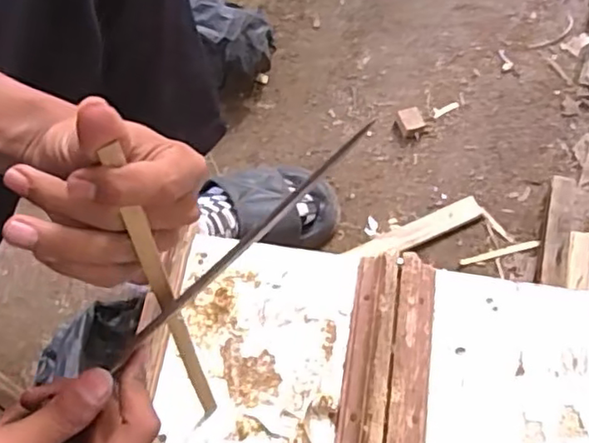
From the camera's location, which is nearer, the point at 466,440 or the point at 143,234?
the point at 143,234

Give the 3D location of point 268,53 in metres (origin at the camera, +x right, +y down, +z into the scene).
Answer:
(-0.036, -0.231, 0.862)

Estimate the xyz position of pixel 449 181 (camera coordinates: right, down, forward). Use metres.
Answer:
(0.212, -0.054, 0.853)

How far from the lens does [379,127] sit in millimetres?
877

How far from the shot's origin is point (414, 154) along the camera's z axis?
870mm

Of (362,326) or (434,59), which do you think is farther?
(434,59)

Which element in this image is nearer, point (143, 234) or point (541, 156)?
point (143, 234)

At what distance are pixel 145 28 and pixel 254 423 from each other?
0.308 metres

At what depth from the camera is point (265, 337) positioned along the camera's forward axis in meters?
0.464

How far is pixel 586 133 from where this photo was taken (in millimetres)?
874

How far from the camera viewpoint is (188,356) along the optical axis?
0.395 m

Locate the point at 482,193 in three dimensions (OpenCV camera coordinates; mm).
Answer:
(254, -37, 840)

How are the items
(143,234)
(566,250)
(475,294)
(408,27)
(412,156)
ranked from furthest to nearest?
1. (408,27)
2. (412,156)
3. (566,250)
4. (475,294)
5. (143,234)

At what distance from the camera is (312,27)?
3.168 feet

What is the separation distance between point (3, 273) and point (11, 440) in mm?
557

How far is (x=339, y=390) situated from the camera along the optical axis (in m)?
0.445

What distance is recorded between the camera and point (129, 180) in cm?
27.7

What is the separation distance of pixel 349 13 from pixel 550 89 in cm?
32.3

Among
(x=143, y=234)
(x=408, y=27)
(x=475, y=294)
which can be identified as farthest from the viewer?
(x=408, y=27)

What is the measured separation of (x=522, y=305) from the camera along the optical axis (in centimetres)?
46.8

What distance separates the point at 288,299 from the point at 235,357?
0.059 m

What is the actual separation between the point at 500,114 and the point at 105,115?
74.6 cm

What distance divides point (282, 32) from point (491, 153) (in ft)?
1.196
